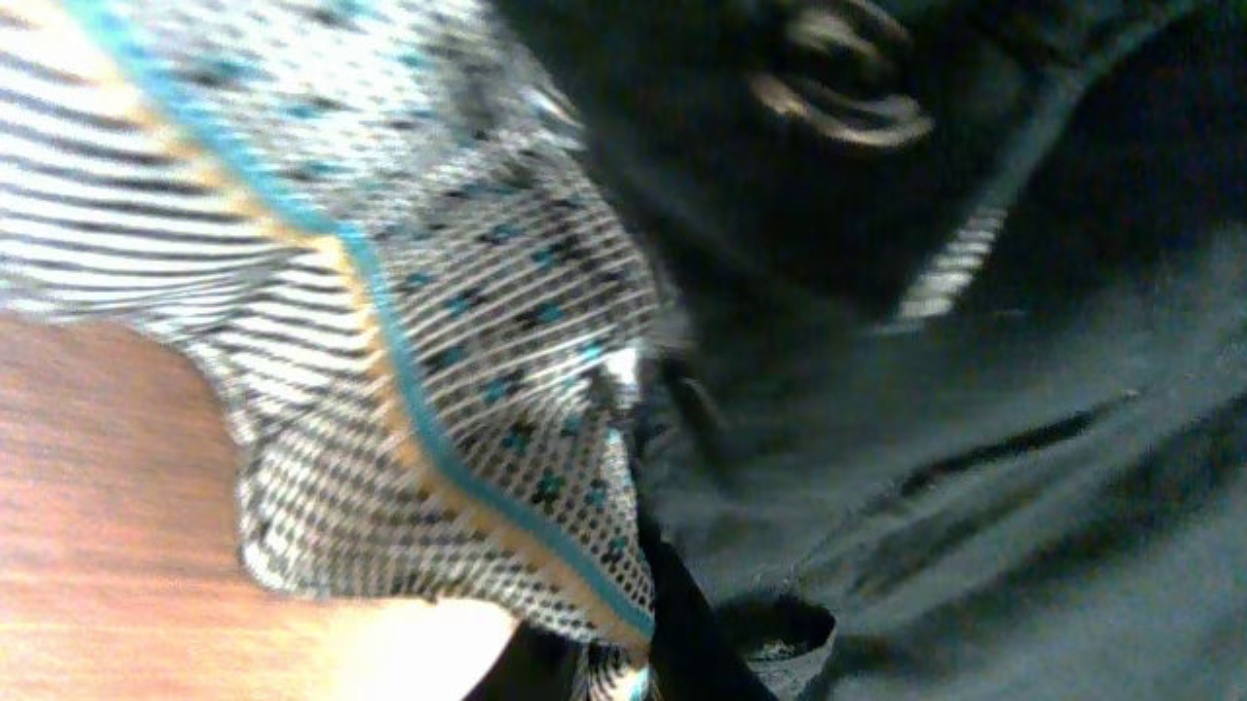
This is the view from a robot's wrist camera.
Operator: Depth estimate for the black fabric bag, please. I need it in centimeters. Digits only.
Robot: 11.5
